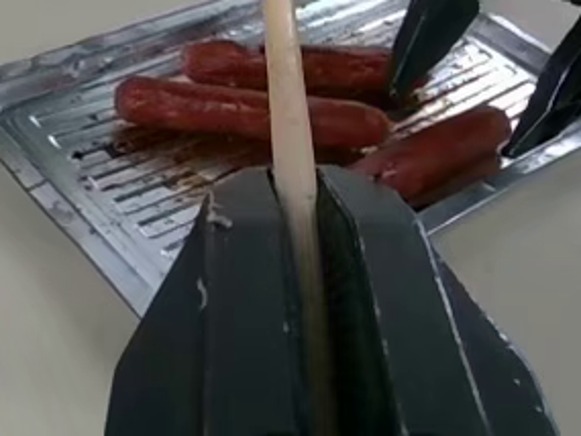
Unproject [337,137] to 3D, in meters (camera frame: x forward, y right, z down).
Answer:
(0.264, 0.015, -0.027)

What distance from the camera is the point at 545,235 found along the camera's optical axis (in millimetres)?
252

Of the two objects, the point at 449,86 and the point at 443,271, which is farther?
the point at 449,86

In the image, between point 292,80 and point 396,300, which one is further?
point 292,80

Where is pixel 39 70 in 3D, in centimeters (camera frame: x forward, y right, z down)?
(27.0, -8.7, -5.1)

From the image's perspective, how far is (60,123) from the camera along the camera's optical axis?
0.827 feet

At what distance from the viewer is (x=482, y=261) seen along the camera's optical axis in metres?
0.241

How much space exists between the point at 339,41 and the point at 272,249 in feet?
0.870

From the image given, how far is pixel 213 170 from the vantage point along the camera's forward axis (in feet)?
0.831

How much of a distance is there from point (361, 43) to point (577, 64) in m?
0.103

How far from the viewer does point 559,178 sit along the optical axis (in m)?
0.276

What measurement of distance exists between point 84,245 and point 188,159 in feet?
0.179

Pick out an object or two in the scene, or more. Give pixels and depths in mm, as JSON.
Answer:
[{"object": "thin pale wooden skewer", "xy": [284, 64], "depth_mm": 122}]

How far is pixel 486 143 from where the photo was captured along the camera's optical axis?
0.883ft

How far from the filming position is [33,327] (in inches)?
7.59

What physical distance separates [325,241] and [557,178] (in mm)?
211

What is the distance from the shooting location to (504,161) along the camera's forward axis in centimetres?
27.2
